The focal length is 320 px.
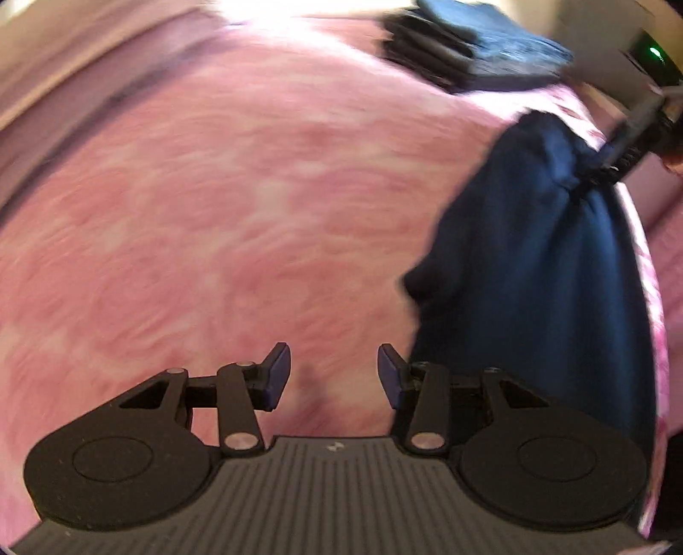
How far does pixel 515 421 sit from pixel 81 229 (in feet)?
1.057

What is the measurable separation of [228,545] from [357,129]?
0.326 m

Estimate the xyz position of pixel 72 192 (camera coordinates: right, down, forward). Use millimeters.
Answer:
(-282, -95, 237)

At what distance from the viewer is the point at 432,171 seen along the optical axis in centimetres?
26.7

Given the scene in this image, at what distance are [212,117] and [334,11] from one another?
0.601 metres

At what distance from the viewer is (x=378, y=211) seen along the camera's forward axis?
0.236m

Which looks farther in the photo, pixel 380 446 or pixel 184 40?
pixel 184 40

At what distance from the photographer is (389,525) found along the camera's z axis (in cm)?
4.2

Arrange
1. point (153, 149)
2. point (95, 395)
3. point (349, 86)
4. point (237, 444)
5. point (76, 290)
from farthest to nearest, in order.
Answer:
point (349, 86)
point (153, 149)
point (76, 290)
point (95, 395)
point (237, 444)

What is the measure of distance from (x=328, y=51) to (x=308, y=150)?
302 millimetres

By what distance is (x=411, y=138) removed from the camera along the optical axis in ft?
0.961

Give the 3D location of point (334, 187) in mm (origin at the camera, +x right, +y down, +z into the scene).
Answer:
(-6, -77, 247)

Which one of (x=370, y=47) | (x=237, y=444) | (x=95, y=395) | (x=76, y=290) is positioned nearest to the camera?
(x=237, y=444)

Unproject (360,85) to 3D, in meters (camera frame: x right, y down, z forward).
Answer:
(0.023, -0.254, 0.354)

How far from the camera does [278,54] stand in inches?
16.36

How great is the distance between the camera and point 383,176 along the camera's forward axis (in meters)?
0.258

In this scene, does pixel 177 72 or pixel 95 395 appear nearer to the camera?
pixel 95 395

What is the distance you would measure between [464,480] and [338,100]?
371 millimetres

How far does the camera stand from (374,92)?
0.345m

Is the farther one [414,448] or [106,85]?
[106,85]

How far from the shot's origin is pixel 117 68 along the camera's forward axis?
355 mm

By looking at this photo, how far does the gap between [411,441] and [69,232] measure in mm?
310

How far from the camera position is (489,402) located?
0.251ft
